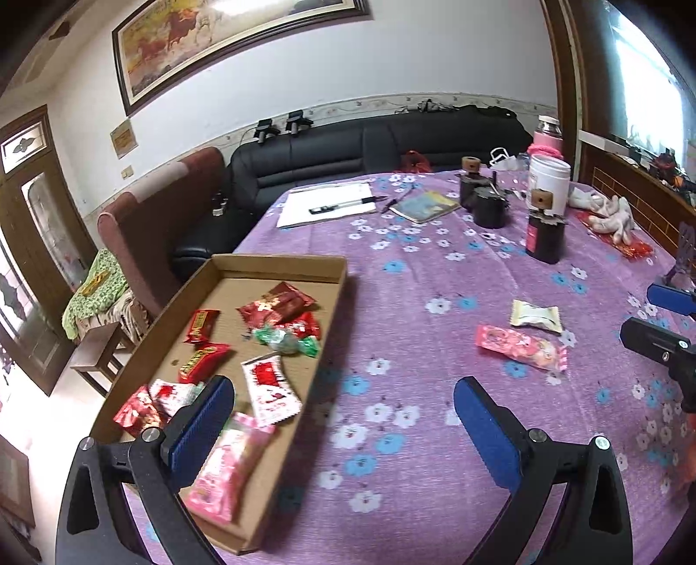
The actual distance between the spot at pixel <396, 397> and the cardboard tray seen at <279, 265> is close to 215 millimetres.
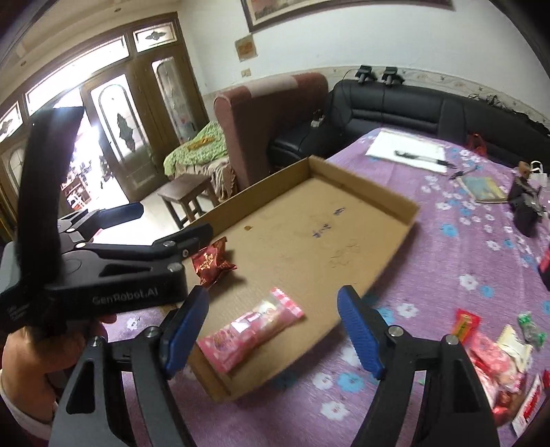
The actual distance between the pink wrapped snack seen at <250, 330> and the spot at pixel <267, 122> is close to 1299 millimetres.
